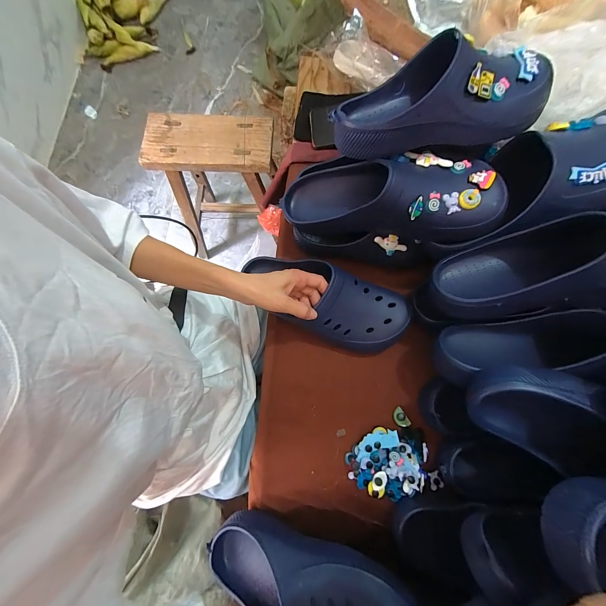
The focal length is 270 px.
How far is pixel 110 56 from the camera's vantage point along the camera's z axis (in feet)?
5.276

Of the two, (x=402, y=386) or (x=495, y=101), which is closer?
(x=495, y=101)

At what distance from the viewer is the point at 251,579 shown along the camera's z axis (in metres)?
0.371

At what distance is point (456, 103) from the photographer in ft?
1.000

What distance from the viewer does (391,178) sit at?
1.063ft

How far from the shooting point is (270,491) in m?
0.421

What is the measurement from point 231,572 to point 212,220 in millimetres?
1223

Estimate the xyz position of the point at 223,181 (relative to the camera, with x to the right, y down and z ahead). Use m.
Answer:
(-0.394, -0.605, 1.345)

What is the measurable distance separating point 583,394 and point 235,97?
182.6 cm

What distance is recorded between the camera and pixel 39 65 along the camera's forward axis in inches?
53.32

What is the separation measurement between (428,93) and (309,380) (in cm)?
41.4

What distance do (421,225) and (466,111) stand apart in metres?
0.130

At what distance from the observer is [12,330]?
0.515ft

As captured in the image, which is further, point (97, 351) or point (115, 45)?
point (115, 45)

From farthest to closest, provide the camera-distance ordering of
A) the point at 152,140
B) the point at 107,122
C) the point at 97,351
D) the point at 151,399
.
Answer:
1. the point at 107,122
2. the point at 152,140
3. the point at 151,399
4. the point at 97,351

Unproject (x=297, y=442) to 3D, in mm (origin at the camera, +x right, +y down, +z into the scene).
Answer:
(-9, 224, 436)

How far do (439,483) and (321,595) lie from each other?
0.741 feet

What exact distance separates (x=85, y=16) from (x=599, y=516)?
2803mm

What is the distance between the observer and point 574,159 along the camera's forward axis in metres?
0.318

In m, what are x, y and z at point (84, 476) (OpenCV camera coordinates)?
(-0.170, 0.135, 0.210)

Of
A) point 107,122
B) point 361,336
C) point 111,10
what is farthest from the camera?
point 111,10

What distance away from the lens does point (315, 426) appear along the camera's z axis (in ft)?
1.436
